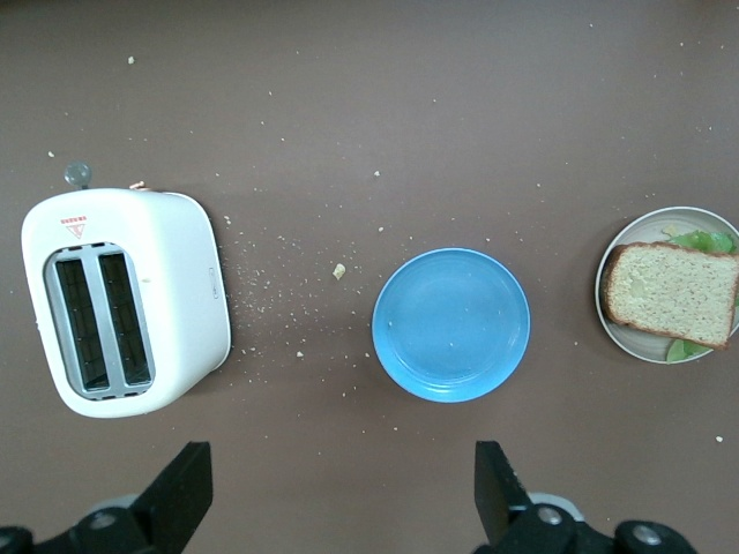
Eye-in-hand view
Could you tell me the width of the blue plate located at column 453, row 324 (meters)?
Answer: 0.200
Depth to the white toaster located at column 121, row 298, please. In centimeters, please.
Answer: 43.8
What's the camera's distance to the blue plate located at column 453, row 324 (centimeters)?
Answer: 57.9
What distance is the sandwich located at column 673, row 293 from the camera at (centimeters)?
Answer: 52.3
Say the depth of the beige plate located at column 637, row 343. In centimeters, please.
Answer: 57.7
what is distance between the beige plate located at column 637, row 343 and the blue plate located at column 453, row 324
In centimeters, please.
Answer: 24.2
